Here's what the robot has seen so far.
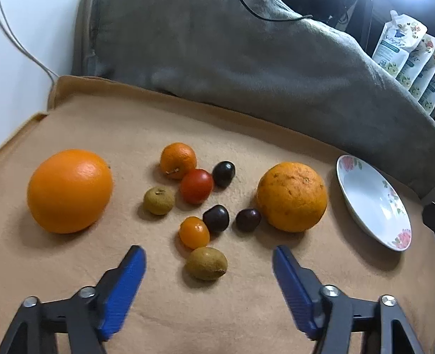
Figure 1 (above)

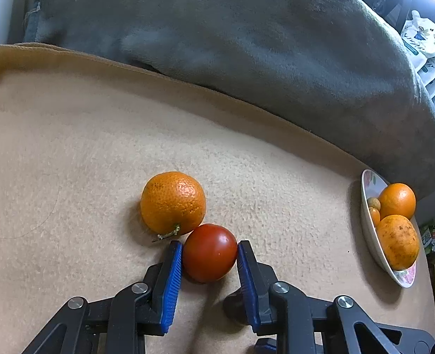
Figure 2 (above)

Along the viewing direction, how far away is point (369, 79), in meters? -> ~0.173 m
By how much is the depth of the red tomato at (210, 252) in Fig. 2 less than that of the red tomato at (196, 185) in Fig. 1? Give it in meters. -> 0.089 m
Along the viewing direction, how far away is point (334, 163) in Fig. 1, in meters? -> ~0.325 m
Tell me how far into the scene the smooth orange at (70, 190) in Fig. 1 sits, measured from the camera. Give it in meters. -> ~0.126 m
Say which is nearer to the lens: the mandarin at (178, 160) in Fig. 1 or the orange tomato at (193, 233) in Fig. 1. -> the orange tomato
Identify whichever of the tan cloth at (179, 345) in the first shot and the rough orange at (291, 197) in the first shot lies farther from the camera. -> the rough orange
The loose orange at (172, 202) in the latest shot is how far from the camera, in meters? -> ~0.104 m
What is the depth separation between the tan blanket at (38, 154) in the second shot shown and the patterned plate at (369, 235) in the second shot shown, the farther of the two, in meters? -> ~0.089 m
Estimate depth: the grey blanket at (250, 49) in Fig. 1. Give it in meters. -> ~0.245 m
